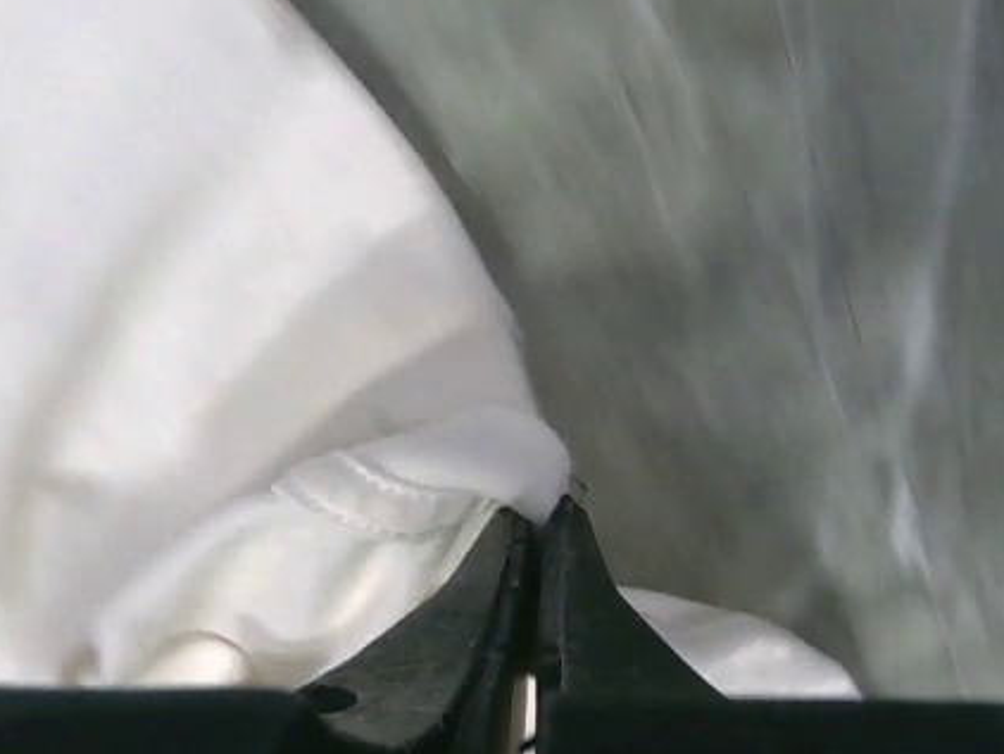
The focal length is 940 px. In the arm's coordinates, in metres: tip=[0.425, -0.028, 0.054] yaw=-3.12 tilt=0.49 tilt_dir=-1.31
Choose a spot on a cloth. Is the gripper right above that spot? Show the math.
Cloth: pixel (162, 396)
Where the gripper would land: (579, 421)
Error right in the picture ~ -0.087 m
Error up in the picture ~ 0.003 m
Picture right, in the arm's axes = (cos(yaw), sin(yaw)) = (cos(-3.12), sin(-3.12)) = (-1.000, -0.022)
Picture up, in the arm's axes = (-sin(yaw), cos(yaw)) = (0.022, -1.000)
Move = error right * picture right + error up * picture up = -0.087 * (-1.000, -0.022) + 0.003 * (0.022, -1.000) = (0.087, -0.001) m
New position = tip + move = (0.425, -0.028) + (0.087, -0.001) = (0.512, -0.029) m
Length of the move = sqrt(0.087**2 + (-0.001)**2) = 0.087 m
Lined up (within 0.02 m)? 0.087 >= 0.02, so no
